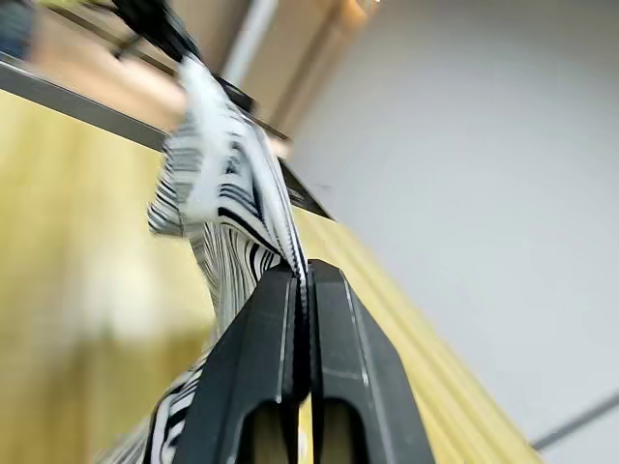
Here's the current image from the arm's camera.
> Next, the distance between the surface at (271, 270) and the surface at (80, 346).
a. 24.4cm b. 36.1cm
b.
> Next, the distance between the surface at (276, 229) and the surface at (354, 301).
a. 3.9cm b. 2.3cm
a.
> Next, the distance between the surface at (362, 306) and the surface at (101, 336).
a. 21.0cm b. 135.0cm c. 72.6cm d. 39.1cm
d.
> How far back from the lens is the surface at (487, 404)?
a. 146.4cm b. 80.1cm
b.
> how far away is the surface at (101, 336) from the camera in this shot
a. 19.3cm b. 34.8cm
b.
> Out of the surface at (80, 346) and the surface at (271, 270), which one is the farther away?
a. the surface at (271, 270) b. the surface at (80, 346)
b.
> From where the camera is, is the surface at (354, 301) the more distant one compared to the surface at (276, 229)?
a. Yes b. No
b.
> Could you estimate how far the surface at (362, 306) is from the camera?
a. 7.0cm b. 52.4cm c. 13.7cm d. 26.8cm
a.
